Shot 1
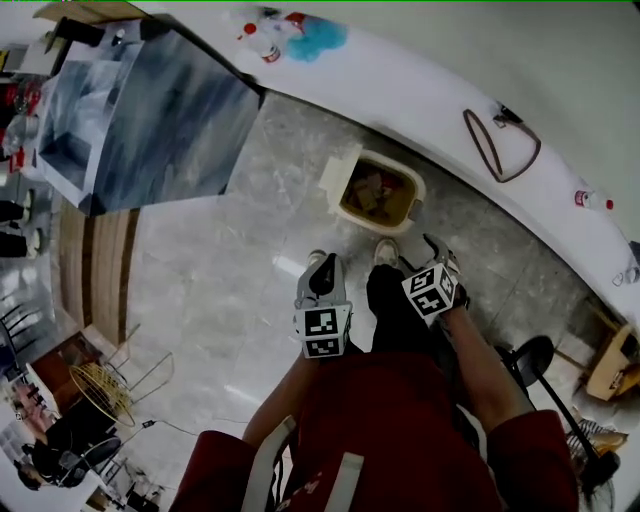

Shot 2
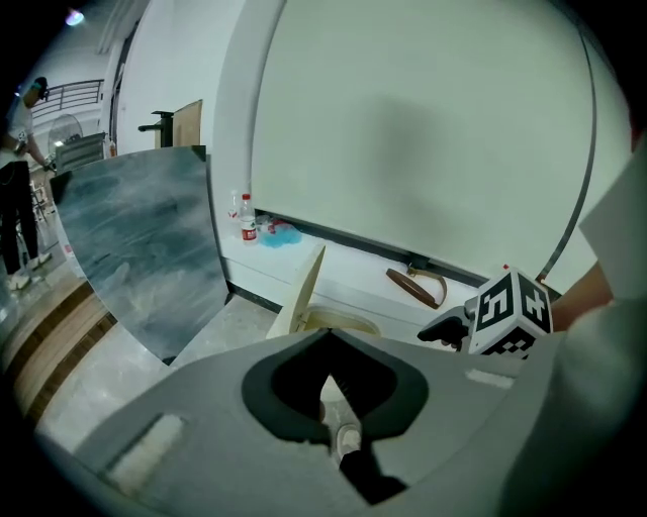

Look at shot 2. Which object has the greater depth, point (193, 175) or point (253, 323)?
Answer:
point (253, 323)
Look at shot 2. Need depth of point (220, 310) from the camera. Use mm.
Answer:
730
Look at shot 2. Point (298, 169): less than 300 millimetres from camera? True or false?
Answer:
false
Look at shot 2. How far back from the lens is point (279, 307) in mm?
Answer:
771
